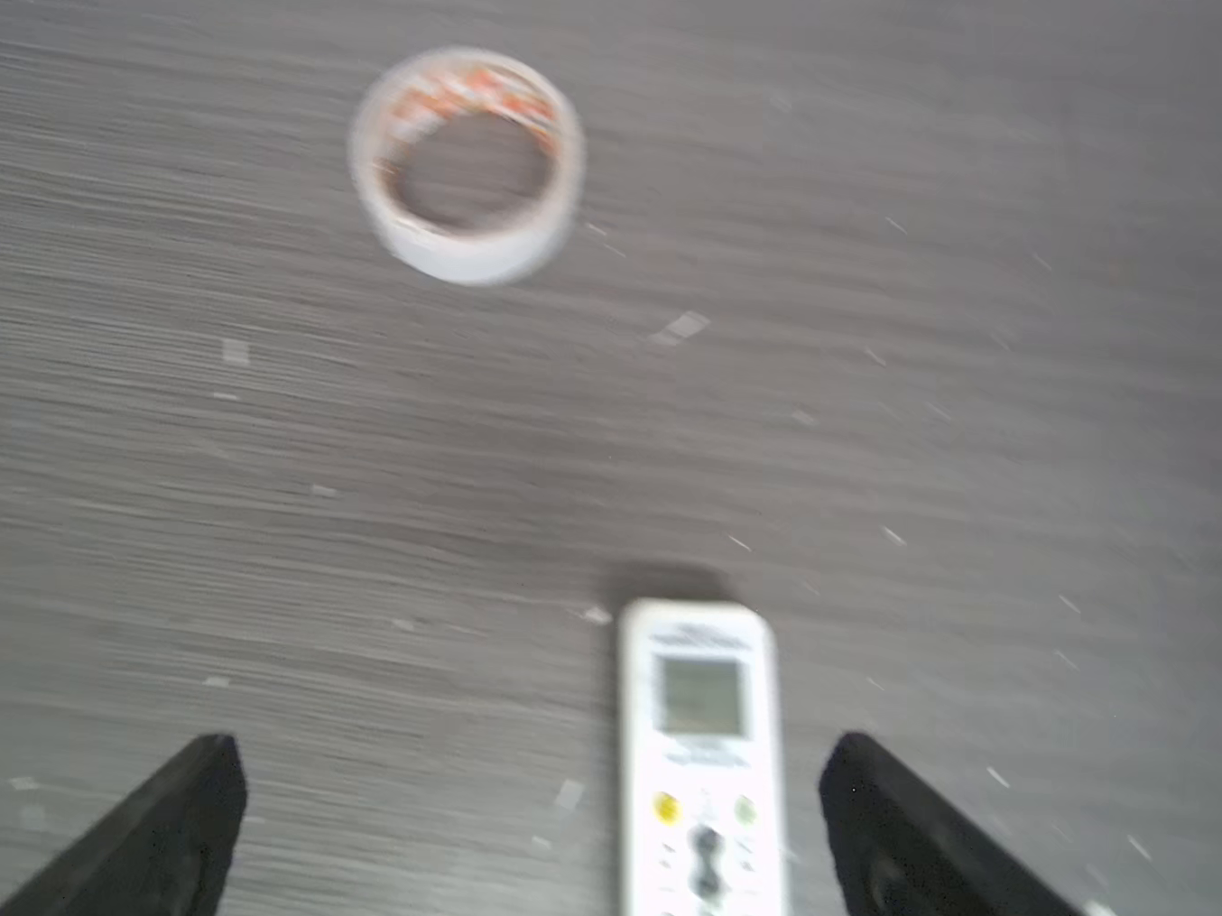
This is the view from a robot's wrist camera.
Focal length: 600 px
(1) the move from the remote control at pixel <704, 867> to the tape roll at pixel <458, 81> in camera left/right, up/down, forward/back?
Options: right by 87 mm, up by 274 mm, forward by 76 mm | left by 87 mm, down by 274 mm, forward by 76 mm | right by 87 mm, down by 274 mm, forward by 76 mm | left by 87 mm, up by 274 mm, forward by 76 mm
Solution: left by 87 mm, up by 274 mm, forward by 76 mm
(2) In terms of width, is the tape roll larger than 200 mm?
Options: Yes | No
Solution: No
